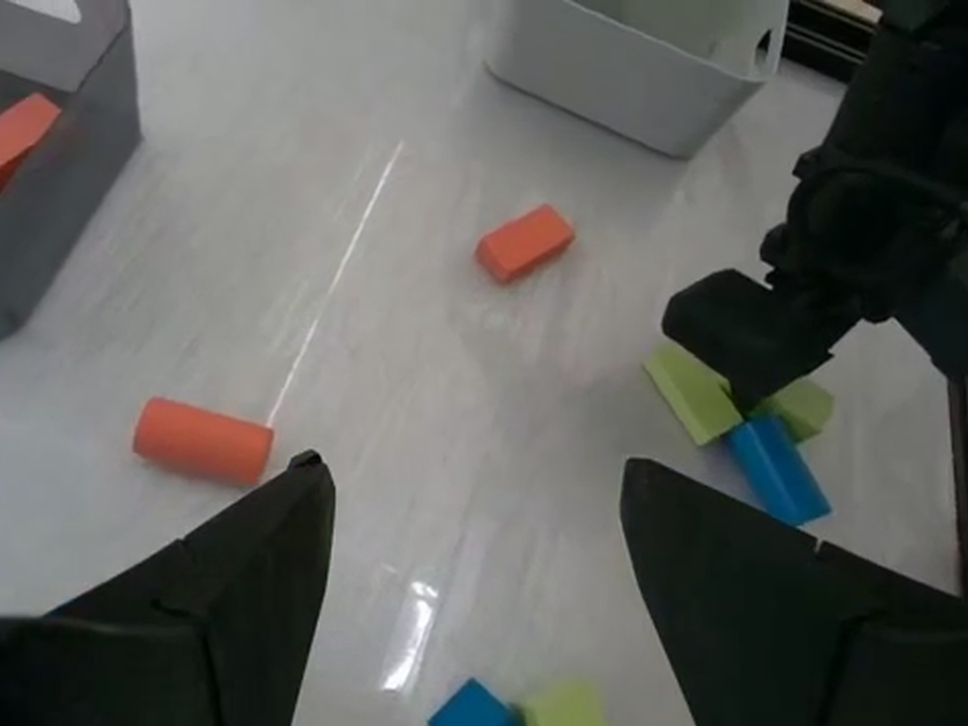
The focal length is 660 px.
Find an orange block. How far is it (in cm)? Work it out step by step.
Pixel: (522, 241)
Endpoints: (510, 221), (538, 268)
Apparent size = sqrt((538 - 510)**2 + (268 - 221)**2) = 55 px
True size ~ 3.5 cm
Distance = focal length * true size / apparent size = 660 * 3.5 / 55 = 42.0 cm
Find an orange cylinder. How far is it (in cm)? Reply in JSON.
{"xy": [199, 439], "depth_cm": 30.6}
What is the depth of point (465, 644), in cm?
31.7
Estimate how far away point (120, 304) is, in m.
0.36
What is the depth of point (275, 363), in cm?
36.0
